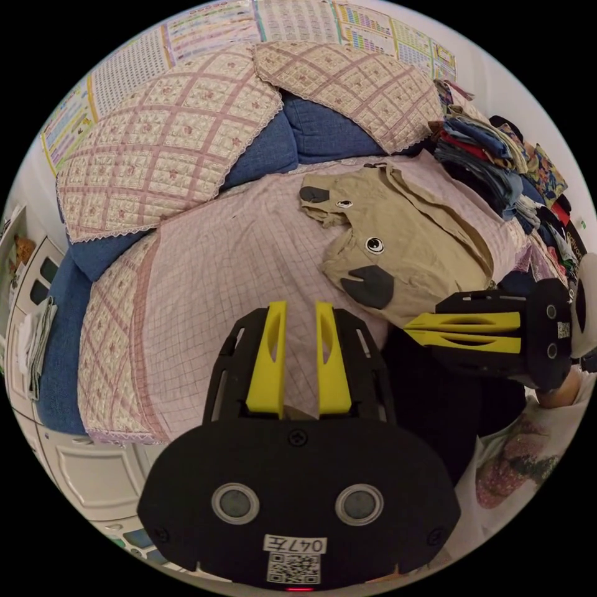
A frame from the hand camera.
Distance of the spot at pixel (224,434) from the lens? A rough figure will do.
46 millimetres
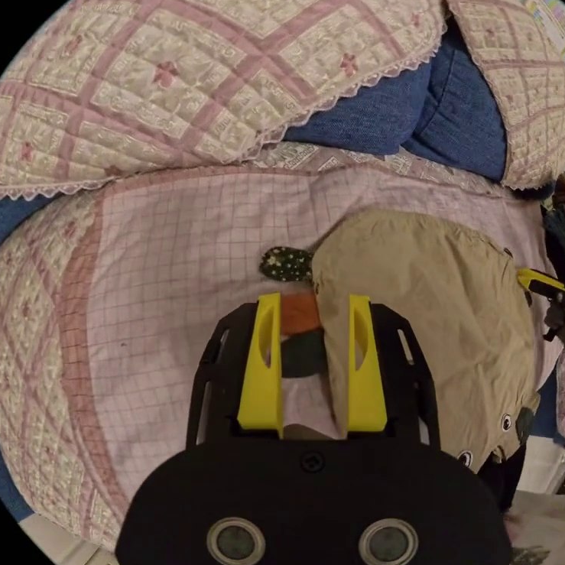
Distance of the spot at pixel (343,271) from the lens? A rough figure will do.
347 millimetres
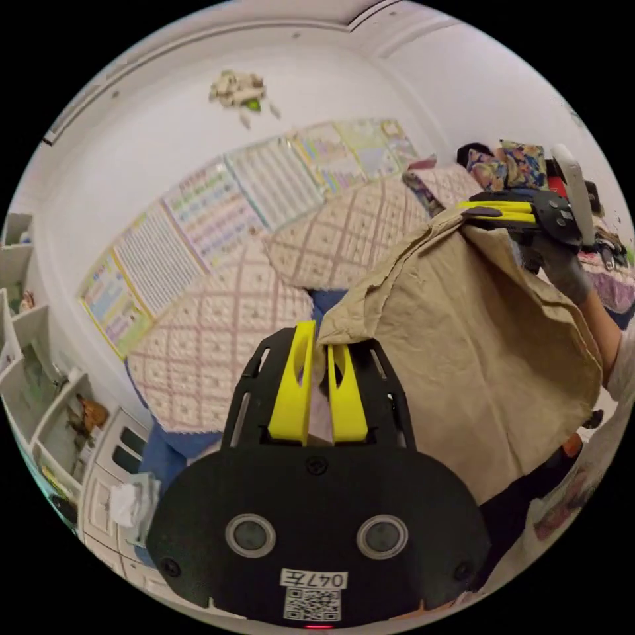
Distance of the spot at pixel (234,380) from the lens? A rough figure will do.
668 millimetres
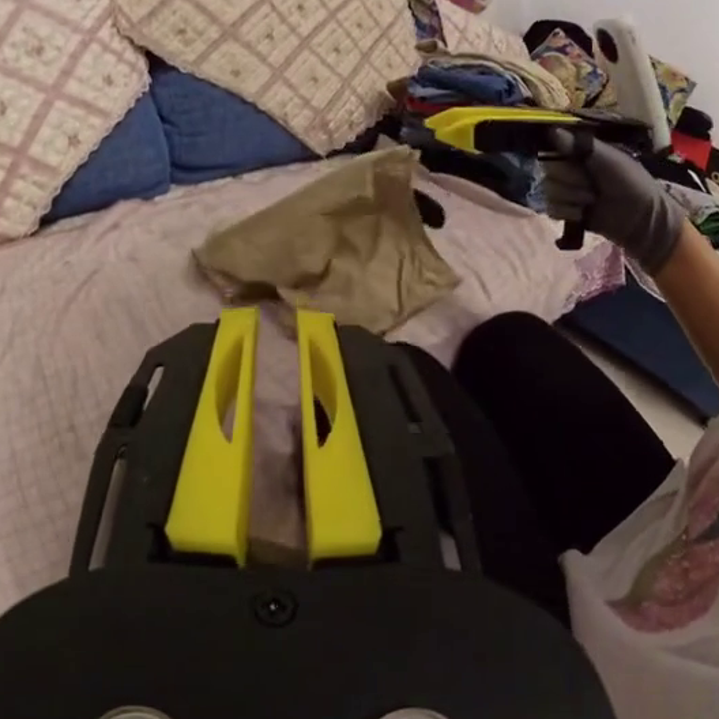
Distance of the spot at pixel (81,75) from the lens? A rough figure will do.
683 millimetres
